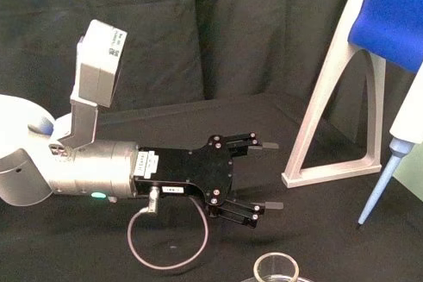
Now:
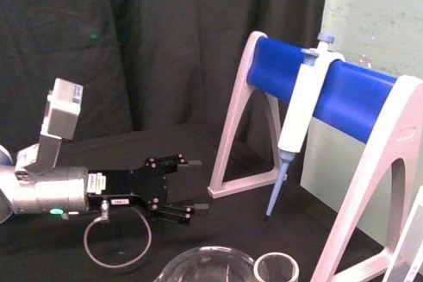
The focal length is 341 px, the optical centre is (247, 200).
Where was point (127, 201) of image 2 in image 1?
[182, 190]
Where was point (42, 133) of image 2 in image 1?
[73, 97]
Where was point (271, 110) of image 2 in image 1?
[375, 81]
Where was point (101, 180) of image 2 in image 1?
[152, 161]
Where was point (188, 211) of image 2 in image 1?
[256, 210]
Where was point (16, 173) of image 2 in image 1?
[51, 147]
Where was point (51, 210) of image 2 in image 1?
[92, 194]
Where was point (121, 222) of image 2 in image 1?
[177, 209]
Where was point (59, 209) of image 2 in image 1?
[100, 192]
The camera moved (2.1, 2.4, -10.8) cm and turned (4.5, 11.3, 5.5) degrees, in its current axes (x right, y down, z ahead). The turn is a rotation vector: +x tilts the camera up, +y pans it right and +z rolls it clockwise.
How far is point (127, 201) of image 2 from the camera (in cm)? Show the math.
Same point in image 1: (182, 190)
Lens distortion: small
Without the rotation = (182, 190) rotated by (-4.5, -11.3, -5.5) degrees = (109, 227)
Parallax in y = 227 - 201 = 26 px
Pixels from centre = 227 - 200 = 27 px
Depth = (focal length · move down - pixels from centre · move ahead) / parallax = (341 · 2.4 - 27 · (-10.8)) / 26 = (818.4 - (-291.6)) / 26 = 1110 / 26 = 42.7 cm
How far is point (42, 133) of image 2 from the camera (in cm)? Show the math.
Same point in image 1: (73, 97)
Lens distortion: small
Without the rotation = (73, 97) rotated by (-4.5, -11.3, -5.5) degrees = (-27, 136)
Parallax in x = -27 - 42 = -69 px
Pixels from centre = -27 - 247 = -274 px
Depth = (focal length · move right - pixels from centre · move ahead) / parallax = (341 · 2.1 - (-274) · (-10.8)) / (-69) = (716.1 - 2959.2) / (-69) = -2243.1 / (-69) = 32.5 cm
